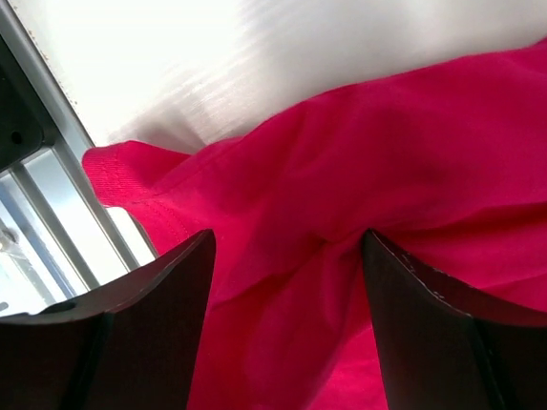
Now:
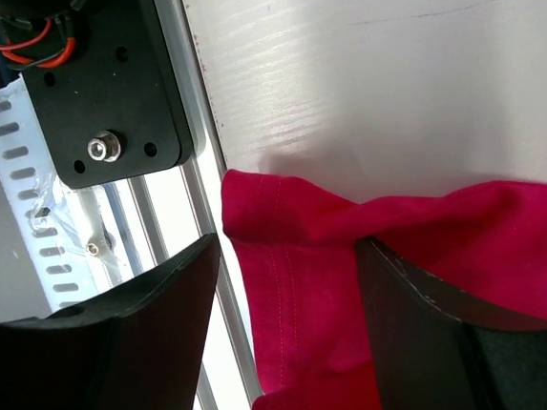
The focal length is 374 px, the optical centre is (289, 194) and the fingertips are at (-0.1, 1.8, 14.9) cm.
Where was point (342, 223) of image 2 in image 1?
[181, 171]
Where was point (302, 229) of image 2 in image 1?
[152, 183]
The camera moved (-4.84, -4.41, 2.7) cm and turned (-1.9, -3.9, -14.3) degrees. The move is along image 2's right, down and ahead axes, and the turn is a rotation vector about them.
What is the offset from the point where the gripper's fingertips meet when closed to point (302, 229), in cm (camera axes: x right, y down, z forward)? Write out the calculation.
Match in image 1: (152, 183)
Lens distortion: small
With the camera's turn undone = (152, 183) rotated by (1.9, 3.9, 14.3) degrees = (188, 141)
Disparity in x = 188 − 302 = -114 px
Pixels from centre = 188 − 289 = -101 px
Depth = (focal length × move right − pixels from centre × move ahead) ÷ disparity = (374 × (-4.84) − (-101) × 2.7) ÷ (-114) = (-1810.16 − (-272.7)) ÷ (-114) = -1537.46 ÷ (-114) = 13.5 cm
Right of the camera = (x − centre x) × depth ÷ focal length = (302 − 289) × 13.5 ÷ 374 = 0.5 cm
Down from the camera = (y − centre y) × depth ÷ focal length = (229 − 194) × 13.5 ÷ 374 = 1.3 cm
From the fingertips = (right, down, depth) − fingertips = (0.5, 1.3, 13.5) − (-0.1, 1.8, 14.9) = (0.6, -0.5, -1.4) cm
Between the fingers? maybe
